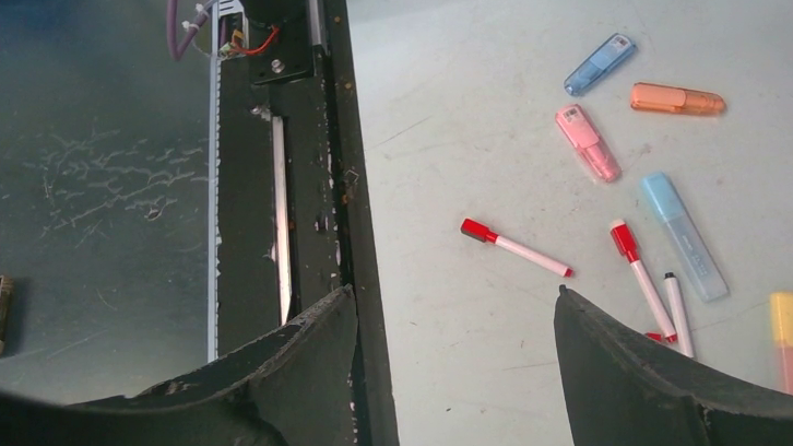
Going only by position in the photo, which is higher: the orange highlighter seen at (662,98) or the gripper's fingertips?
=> the orange highlighter seen at (662,98)
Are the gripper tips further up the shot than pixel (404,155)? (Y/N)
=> N
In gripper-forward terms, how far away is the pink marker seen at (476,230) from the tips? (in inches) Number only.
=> 7.6
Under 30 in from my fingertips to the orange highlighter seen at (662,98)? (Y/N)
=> Y
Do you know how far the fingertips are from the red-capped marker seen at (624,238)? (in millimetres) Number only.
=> 293
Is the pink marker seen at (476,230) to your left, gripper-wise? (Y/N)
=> N
